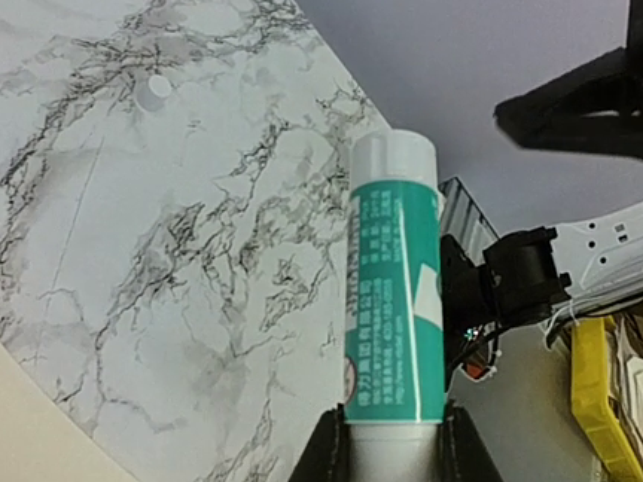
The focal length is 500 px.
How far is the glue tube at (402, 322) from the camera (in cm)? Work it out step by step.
True size ≈ 1.8 cm
Endpoints: (346, 322), (441, 322)
Apparent size = 441 − 346 = 95 px
Depth = focal length × true size ÷ apparent size = 500 × 1.8 ÷ 95 = 9.5 cm
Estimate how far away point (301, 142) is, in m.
0.468
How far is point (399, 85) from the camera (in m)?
0.660
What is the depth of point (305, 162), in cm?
46.2
